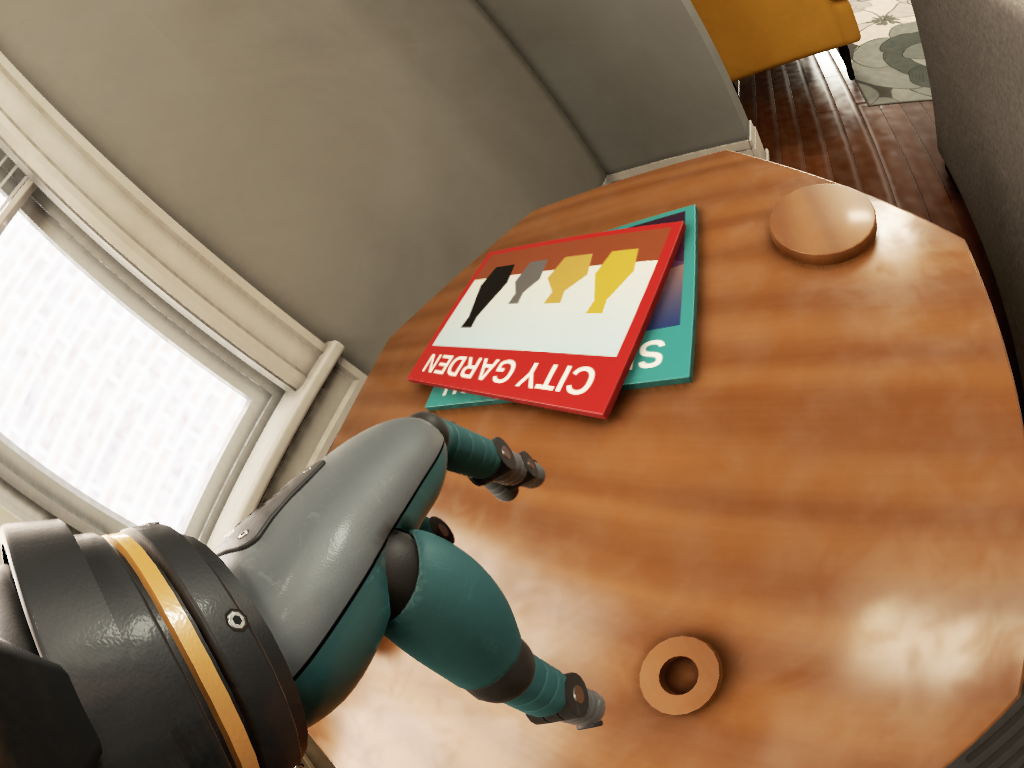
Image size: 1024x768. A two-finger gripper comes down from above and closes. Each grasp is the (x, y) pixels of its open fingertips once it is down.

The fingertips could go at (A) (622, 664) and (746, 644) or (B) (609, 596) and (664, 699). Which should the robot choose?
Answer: A

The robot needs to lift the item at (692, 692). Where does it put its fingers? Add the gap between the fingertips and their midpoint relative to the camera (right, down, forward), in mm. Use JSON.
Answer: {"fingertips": [[680, 731], [684, 617]], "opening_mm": 65, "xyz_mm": [91, 154, 184]}

